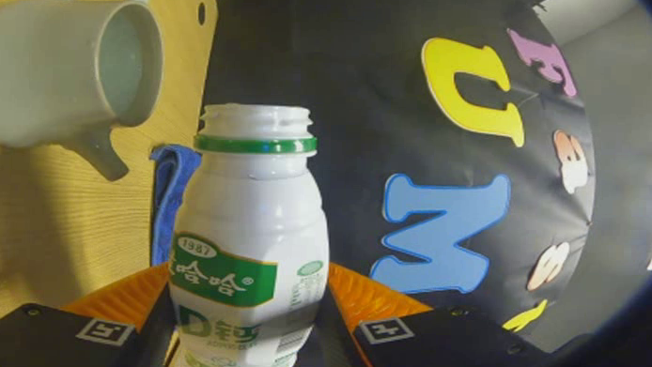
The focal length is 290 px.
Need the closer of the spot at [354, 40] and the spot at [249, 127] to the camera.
The spot at [249, 127].

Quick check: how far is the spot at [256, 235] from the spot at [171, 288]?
About 0.050 m.

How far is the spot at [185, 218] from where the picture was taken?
About 0.086 m.

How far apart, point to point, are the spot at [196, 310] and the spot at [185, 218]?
About 0.042 m.

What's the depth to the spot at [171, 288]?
About 0.094 m.

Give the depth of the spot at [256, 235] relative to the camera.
About 0.084 m.

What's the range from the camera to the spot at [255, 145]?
About 0.083 m.

